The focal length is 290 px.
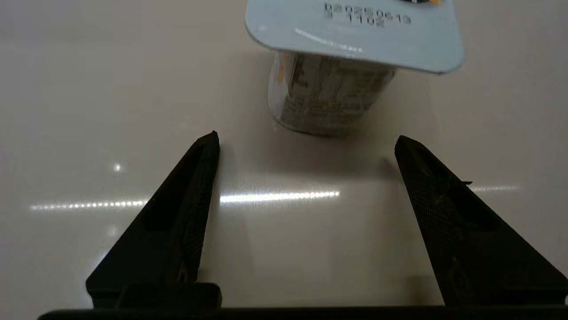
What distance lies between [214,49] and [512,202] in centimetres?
15.5

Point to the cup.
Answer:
[328,93]

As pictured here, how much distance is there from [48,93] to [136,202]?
67 millimetres

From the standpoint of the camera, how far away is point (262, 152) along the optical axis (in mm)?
130

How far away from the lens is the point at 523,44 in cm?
16.4

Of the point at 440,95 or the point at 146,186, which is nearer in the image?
the point at 146,186

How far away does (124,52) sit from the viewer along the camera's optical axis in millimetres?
138

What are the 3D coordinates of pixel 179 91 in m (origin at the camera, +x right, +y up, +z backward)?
(-0.048, 0.032, -0.134)

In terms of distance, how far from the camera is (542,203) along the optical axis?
13.0 centimetres

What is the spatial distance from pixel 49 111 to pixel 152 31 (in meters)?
0.059

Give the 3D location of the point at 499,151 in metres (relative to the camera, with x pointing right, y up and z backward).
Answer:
(0.105, 0.005, -0.140)

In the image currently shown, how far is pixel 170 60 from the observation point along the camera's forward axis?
139 mm

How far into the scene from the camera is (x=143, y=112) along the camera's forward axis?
0.129 meters

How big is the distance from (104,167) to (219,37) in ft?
0.268

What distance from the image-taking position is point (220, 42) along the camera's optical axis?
0.145 metres

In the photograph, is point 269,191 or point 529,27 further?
point 529,27

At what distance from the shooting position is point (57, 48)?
0.136 metres
